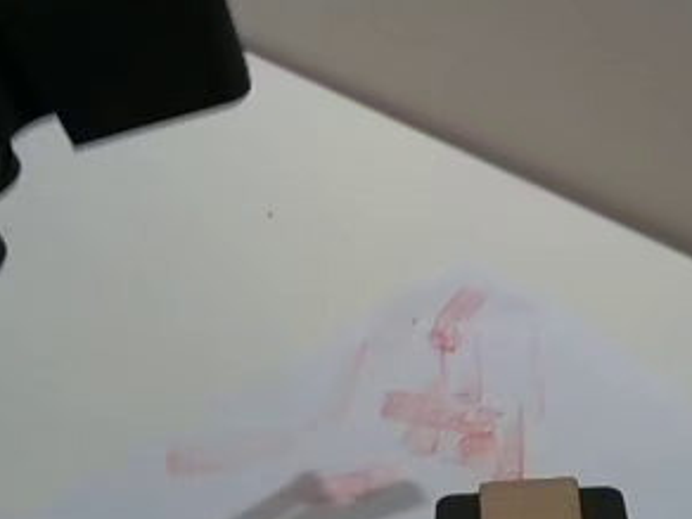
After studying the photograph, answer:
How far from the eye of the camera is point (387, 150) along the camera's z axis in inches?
17.76

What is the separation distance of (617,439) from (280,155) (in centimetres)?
23.1

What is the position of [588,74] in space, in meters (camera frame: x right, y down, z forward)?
(0.100, -0.077, 0.377)

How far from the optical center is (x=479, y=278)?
36.9 cm

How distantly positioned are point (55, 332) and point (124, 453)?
79 mm

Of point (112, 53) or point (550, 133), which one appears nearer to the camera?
point (112, 53)

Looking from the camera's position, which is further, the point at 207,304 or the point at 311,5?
the point at 311,5

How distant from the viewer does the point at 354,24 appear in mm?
490

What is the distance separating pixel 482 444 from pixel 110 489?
0.126 meters

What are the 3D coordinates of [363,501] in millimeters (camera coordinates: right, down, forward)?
(6, 78, 301)

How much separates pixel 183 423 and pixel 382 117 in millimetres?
200

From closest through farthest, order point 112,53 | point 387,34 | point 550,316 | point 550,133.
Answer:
point 112,53, point 550,316, point 550,133, point 387,34

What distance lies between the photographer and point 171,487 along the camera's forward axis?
0.323 m

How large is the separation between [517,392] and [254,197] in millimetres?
172

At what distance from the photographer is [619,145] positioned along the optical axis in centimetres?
37.9

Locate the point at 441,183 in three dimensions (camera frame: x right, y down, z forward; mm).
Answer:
(44, -34, 423)

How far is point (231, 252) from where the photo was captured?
41.2 cm

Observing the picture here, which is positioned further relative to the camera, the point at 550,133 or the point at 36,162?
the point at 36,162

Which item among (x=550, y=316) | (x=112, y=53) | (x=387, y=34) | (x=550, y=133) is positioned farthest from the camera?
(x=387, y=34)

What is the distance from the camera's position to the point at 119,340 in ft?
1.263

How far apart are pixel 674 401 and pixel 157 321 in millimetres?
204

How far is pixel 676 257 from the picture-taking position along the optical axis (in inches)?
14.22

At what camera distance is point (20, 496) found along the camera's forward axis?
1.100ft
